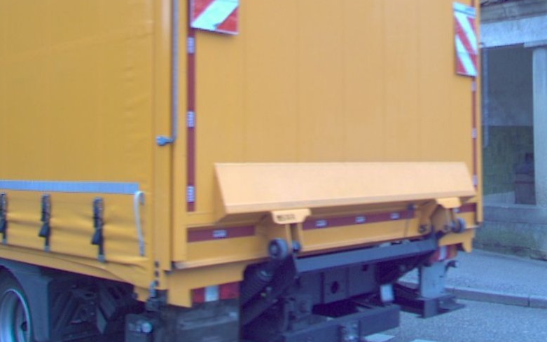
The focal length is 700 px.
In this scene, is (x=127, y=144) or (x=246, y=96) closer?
(x=246, y=96)

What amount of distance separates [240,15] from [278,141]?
0.49 m

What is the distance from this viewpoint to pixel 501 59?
3.52m

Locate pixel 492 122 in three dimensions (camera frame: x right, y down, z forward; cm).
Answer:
(111, -24, 345)

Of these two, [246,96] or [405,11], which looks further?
[405,11]

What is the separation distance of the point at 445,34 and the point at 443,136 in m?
0.46

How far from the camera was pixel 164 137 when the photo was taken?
3.08m

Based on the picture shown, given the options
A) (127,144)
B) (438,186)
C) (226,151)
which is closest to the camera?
(226,151)

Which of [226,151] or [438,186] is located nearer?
[226,151]

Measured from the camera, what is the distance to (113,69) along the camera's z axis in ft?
11.1

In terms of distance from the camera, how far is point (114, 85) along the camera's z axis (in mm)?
3388

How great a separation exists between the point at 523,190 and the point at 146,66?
198cm

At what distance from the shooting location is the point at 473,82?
3.32 meters

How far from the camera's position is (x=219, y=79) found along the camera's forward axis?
2.68 metres

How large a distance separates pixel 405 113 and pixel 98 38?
1541 mm

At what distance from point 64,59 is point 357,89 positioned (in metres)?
1.70

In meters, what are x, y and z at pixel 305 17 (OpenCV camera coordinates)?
(0.11, -0.54, 2.50)

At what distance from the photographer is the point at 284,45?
2606mm

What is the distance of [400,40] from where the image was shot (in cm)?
297

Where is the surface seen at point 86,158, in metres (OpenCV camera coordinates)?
(-0.90, -0.07, 3.56)

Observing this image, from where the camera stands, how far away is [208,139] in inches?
114

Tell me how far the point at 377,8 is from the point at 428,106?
51 centimetres

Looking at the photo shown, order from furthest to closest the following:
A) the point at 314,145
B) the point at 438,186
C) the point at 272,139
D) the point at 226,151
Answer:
1. the point at 438,186
2. the point at 226,151
3. the point at 314,145
4. the point at 272,139
